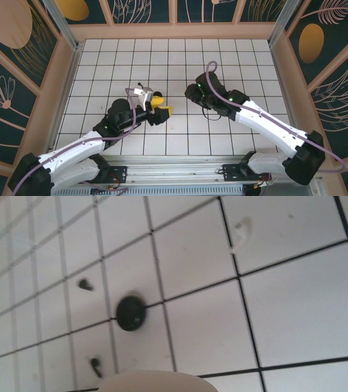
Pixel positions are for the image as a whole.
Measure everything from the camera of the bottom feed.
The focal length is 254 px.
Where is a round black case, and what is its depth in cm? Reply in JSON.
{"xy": [131, 312], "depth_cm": 33.7}
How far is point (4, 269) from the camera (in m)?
0.608
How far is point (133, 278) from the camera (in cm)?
36.3
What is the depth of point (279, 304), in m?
0.248
